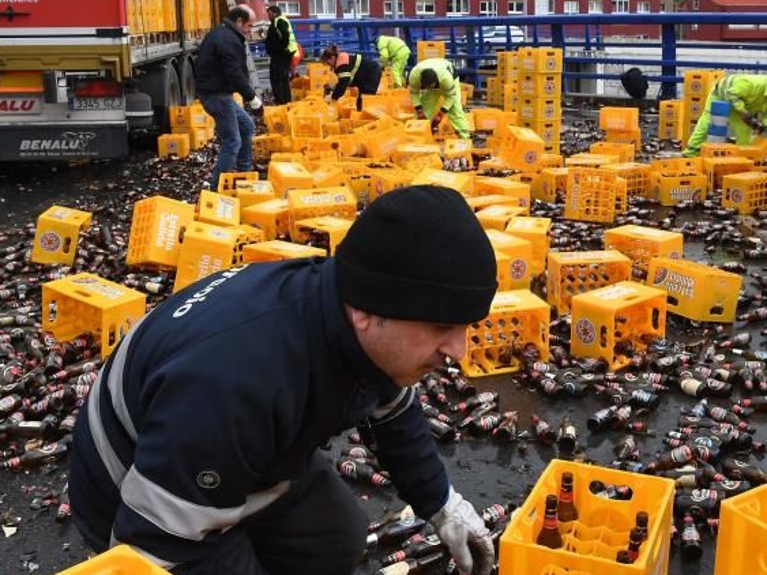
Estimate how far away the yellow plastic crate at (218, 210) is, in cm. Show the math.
Edges: (196, 207), (240, 207)
Real span: about 35.6 cm
Apparent span = 240 - 196 = 44 px
Focal length: about 970 px
Depth = focal length * real span / apparent span = 970 * 35.6 / 44 = 784.8 cm
